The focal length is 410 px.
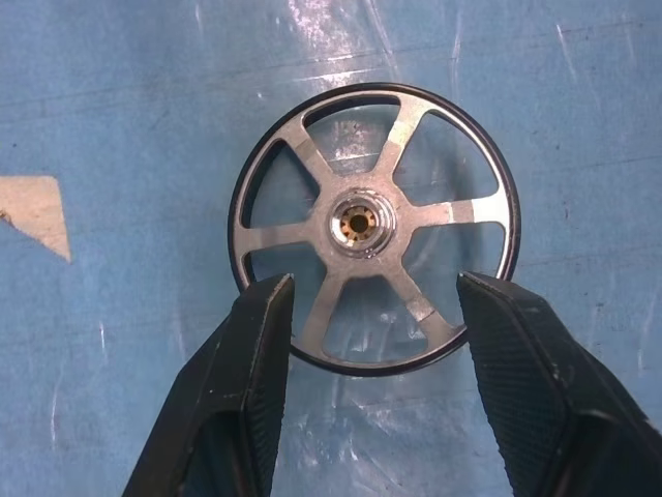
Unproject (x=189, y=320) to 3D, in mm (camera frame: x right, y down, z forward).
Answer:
(-49, 24, 140)

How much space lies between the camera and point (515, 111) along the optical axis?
0.427 feet

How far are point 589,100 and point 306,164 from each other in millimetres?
94

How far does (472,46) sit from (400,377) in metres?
0.111

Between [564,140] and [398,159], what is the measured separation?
2.22 inches

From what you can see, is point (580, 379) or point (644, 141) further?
point (644, 141)

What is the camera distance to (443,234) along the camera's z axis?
0.427ft

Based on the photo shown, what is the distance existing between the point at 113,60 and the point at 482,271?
0.140 metres

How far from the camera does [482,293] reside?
0.089 meters

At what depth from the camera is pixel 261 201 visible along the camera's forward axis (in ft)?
0.437

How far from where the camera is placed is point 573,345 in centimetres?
6.8

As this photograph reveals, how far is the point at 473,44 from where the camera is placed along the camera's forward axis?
12.9 cm

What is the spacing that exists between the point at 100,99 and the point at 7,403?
0.375 ft

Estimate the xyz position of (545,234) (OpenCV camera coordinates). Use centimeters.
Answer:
(7.1, -0.5, 13.4)

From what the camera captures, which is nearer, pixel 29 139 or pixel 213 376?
pixel 213 376

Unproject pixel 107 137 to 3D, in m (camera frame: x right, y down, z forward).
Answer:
(-0.075, -0.038, 0.135)

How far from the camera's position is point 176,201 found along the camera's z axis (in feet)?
0.446

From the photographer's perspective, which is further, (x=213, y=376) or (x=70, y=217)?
(x=70, y=217)

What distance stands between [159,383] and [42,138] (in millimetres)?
93

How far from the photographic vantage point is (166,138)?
13.4cm

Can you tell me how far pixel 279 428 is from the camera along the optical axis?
3.31 inches
